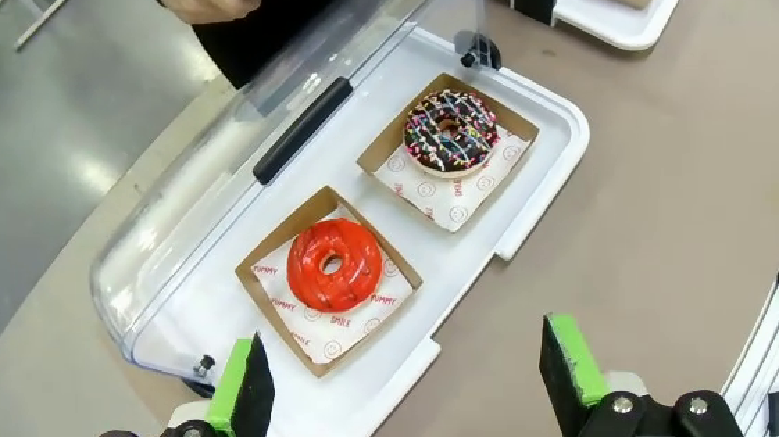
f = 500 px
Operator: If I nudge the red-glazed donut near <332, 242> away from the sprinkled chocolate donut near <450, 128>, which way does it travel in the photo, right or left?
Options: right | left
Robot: left
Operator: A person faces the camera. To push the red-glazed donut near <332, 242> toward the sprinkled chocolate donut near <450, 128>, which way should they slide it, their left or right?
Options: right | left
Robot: left
